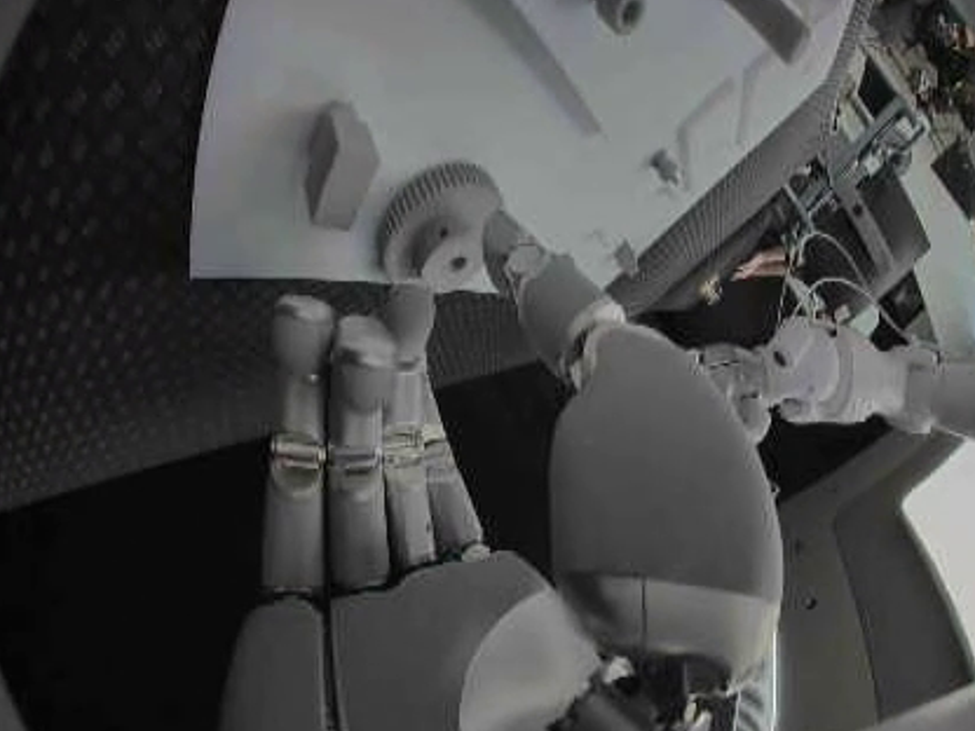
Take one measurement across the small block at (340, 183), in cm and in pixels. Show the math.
Actual span ~ 3.0 cm
Endpoints: (337, 228), (347, 104)
Apparent span = sqrt((347 - 337)**2 + (228 - 104)**2) = 124 px
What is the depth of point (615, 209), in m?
0.219
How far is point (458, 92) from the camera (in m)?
0.093
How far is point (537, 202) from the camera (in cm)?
16.9
